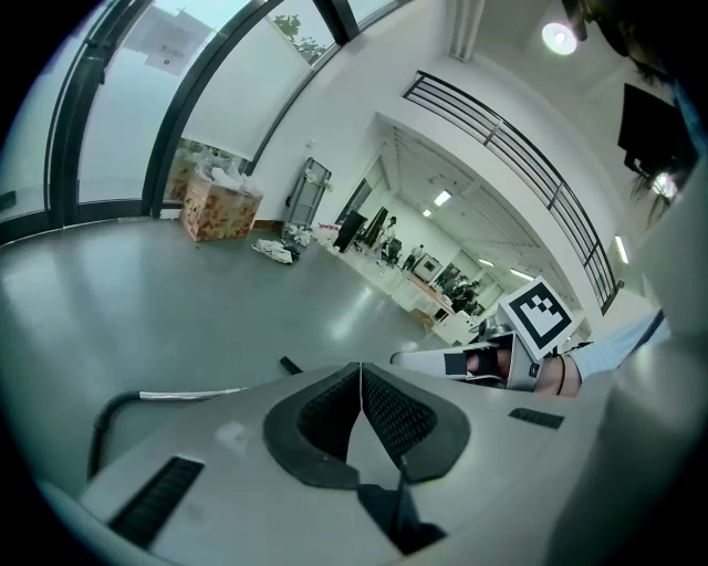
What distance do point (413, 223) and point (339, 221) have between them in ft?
13.125

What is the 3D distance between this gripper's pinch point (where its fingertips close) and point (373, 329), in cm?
166.8

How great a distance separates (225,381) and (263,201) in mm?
1966

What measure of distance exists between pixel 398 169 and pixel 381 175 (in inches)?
25.13

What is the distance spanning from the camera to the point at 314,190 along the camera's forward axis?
88.56 inches

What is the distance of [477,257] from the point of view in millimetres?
6802

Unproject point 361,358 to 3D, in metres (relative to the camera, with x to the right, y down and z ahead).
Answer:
(0.005, 0.592, 1.246)

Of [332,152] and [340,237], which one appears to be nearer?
[332,152]

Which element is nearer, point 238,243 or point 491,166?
point 238,243

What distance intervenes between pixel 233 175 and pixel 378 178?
526.5 centimetres

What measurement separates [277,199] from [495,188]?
319.0 cm

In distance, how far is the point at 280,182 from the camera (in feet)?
5.797

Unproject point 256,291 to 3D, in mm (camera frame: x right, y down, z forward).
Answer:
(-789, 59, 1145)

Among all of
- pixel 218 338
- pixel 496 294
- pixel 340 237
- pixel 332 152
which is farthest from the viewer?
pixel 496 294

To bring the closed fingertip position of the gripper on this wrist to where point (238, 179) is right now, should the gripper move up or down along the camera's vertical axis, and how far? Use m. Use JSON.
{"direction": "up", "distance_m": 0.988}

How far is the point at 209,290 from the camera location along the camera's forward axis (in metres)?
0.867

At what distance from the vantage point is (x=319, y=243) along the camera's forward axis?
3.026 m

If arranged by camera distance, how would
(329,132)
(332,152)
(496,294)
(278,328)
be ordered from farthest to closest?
1. (496,294)
2. (332,152)
3. (329,132)
4. (278,328)

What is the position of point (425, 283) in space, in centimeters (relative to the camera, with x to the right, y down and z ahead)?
(133.3, 0.2, 331.3)

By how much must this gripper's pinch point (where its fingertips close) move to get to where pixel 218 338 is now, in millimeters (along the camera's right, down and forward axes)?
(-751, 237, 588)

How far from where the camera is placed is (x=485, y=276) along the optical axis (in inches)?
272.74

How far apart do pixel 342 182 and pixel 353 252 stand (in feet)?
8.301

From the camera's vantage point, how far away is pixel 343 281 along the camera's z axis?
2.277 meters

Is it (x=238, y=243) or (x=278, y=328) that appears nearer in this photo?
(x=278, y=328)

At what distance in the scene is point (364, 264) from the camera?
15.906 ft

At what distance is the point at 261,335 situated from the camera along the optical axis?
89.5 cm

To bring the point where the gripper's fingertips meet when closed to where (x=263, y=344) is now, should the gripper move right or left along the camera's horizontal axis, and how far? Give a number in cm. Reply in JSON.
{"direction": "left", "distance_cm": 56.9}
